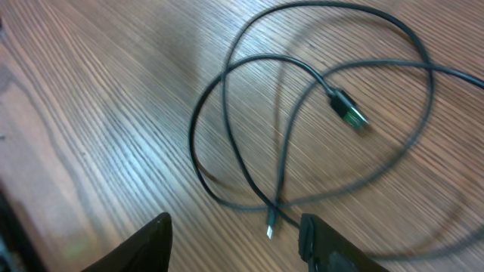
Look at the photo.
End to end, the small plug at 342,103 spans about 33 mm.
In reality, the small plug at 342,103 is 14 mm wide.
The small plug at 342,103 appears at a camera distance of 175 mm.
